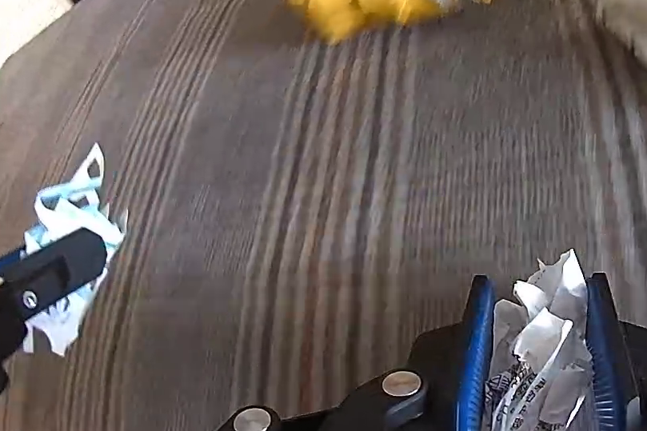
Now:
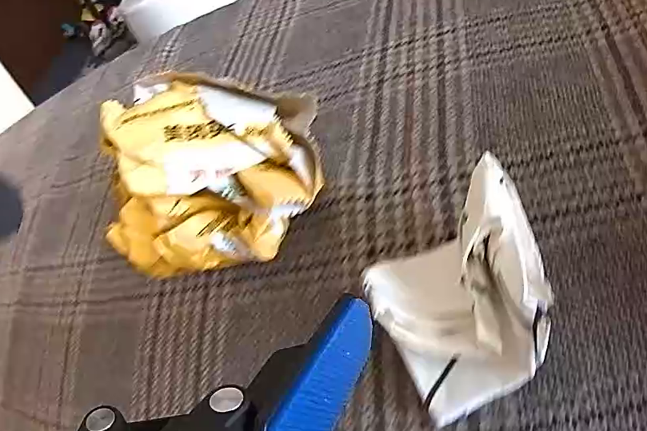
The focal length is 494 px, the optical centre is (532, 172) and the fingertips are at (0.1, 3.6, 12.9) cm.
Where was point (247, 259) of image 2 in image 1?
[460, 1]
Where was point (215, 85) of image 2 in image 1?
out of view
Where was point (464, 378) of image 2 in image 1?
out of view
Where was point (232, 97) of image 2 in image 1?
out of view
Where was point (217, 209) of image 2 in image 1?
out of view
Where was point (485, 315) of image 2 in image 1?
out of view
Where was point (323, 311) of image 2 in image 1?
[542, 49]
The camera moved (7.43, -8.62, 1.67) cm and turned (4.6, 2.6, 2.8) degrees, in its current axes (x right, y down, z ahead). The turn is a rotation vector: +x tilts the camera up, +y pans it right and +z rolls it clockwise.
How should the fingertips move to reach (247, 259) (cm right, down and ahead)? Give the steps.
Match in image 1: (460, 1)
Lens distortion: too large to triangulate
Depth by eye ≈ 17.7 cm
Right of the camera ≈ -11.8 cm
Down from the camera ≈ 3.6 cm
Offset = (right, down, depth) - fingertips = (-11.8, 3.6, 17.7) - (0.1, 3.6, 12.9) = (-11.9, 0.0, 4.8) cm
If I closed now, would that point be between the fingertips? no
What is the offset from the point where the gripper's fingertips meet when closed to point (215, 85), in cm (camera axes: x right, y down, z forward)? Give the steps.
Match in image 1: out of view, so can't triangulate
Depth by eye ≈ 17.3 cm
Right of the camera ≈ -13.3 cm
Down from the camera ≈ -3.6 cm
Offset = (right, down, depth) - fingertips = (-13.3, -3.6, 17.3) - (0.1, 3.6, 12.9) = (-13.4, -7.2, 4.4) cm
If I closed now, would that point be between the fingertips? no
